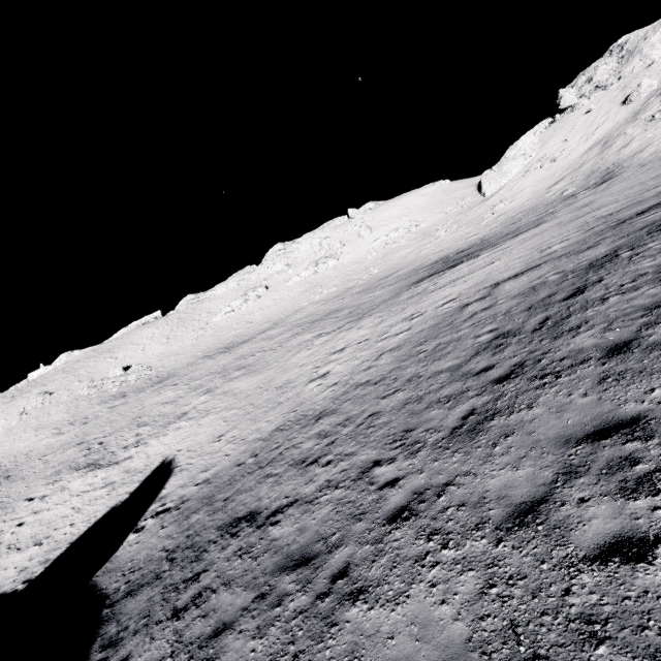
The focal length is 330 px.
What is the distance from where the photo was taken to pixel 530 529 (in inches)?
167

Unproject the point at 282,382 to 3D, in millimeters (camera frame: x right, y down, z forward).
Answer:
(-3453, 3751, 23766)

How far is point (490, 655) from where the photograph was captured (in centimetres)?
333

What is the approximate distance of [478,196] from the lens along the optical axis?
58.4 m

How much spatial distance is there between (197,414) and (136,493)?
318 inches

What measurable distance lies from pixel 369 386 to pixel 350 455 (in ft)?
15.4

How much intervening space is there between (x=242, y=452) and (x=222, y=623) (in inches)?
415

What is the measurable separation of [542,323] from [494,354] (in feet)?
5.21

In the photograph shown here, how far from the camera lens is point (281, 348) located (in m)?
33.1

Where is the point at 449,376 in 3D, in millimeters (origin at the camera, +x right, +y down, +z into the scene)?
(3626, 1397, 10047)

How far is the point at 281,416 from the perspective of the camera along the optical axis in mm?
18047

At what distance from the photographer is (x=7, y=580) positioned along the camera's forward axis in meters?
16.4

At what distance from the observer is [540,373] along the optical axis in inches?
285

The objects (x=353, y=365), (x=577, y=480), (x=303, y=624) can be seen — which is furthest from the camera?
(x=353, y=365)

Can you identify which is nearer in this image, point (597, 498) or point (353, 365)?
point (597, 498)

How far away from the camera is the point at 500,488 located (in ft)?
16.8

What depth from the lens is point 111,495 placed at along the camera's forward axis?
68.8ft

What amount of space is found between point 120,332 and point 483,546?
8557 cm

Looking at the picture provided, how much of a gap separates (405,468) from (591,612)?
4.18m

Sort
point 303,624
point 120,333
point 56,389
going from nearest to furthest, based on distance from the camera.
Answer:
1. point 303,624
2. point 56,389
3. point 120,333

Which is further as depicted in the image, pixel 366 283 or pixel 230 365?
pixel 366 283

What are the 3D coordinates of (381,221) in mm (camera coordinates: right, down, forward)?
(10983, -23408, 71000)
